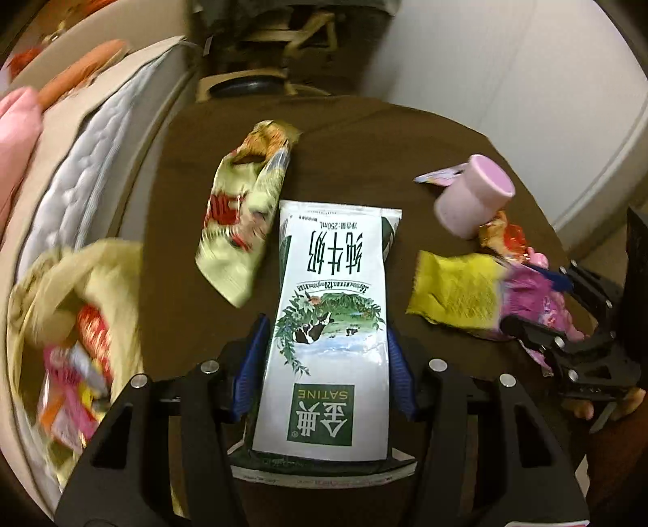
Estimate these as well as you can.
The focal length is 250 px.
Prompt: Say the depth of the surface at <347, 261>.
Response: The surface at <347, 261> lies at roughly 5.0 in from the camera.

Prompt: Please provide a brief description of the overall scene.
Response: A round table with a brown surface stands beside a bed and holds several colourful packets and a pink cylindrical container. Black gripper jaws with blue inner pads are positioned around a white and green packet bearing Chinese characters, while another black gripper is visible at the right. A yellowish bag containing wrappers is at the lower left.

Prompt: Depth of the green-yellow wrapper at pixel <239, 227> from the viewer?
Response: The range from the camera to the green-yellow wrapper at pixel <239, 227> is 5.7 in.

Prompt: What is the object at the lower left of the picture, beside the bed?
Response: A yellowish bag holding discarded wrappers

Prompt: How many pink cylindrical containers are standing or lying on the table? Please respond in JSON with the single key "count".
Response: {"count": 1}

